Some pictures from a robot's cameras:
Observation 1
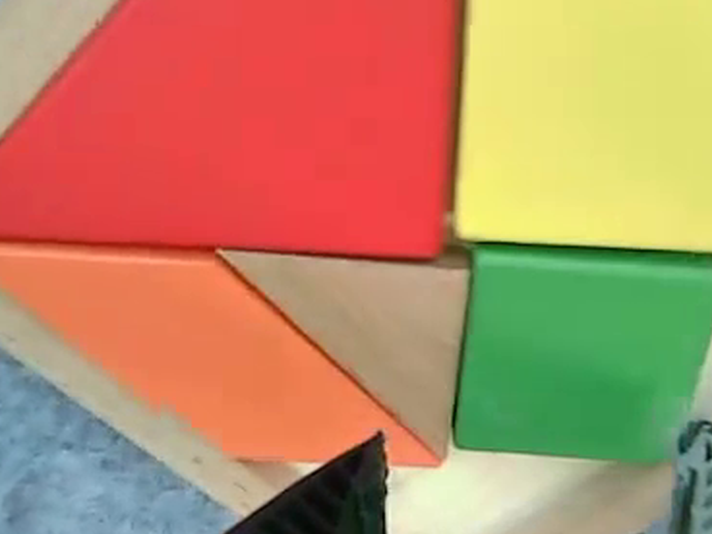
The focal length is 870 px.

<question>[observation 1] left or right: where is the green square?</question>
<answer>right</answer>
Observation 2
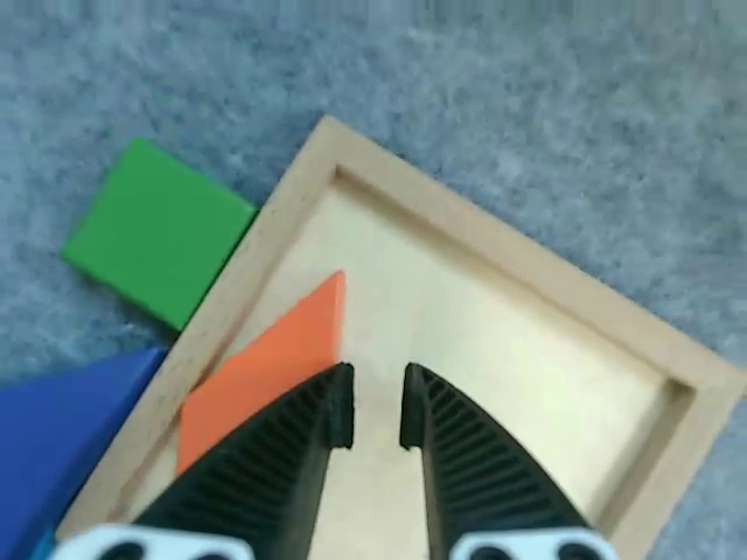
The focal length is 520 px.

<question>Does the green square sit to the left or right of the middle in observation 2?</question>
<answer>left</answer>
